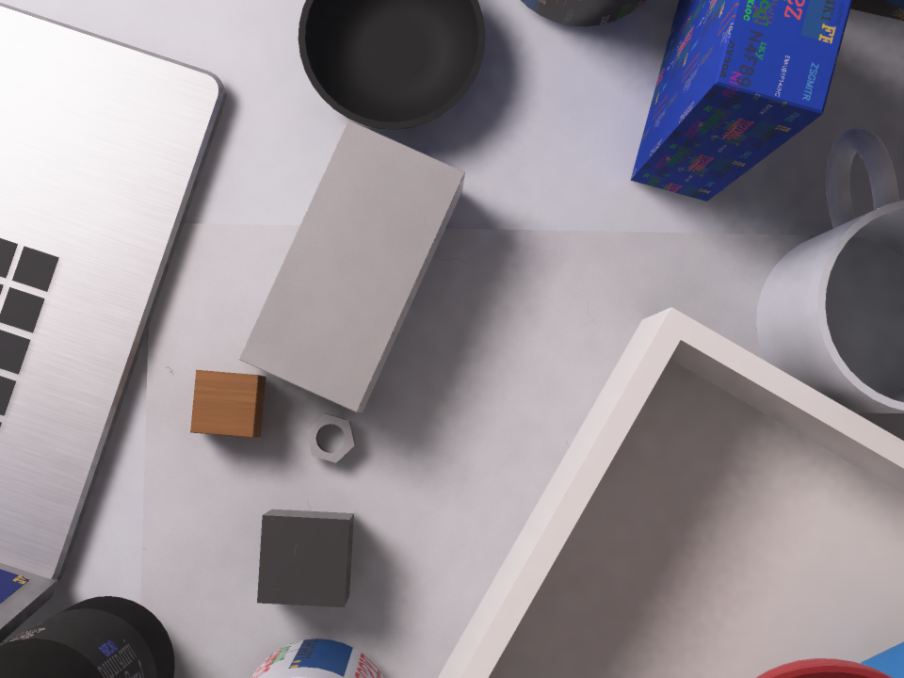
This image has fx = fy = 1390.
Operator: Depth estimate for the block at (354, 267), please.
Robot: 57.2 centimeters
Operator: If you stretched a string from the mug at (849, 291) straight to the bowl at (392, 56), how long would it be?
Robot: 23.0 centimeters
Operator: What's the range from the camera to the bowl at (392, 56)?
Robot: 62.3 centimeters
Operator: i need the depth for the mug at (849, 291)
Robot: 62.0 centimeters
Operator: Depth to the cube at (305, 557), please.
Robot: 57.7 centimeters
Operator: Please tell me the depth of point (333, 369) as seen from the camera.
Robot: 56.9 centimeters
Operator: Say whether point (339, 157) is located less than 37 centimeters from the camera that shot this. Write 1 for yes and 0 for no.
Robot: 0
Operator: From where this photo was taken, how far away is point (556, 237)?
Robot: 62.3 centimeters
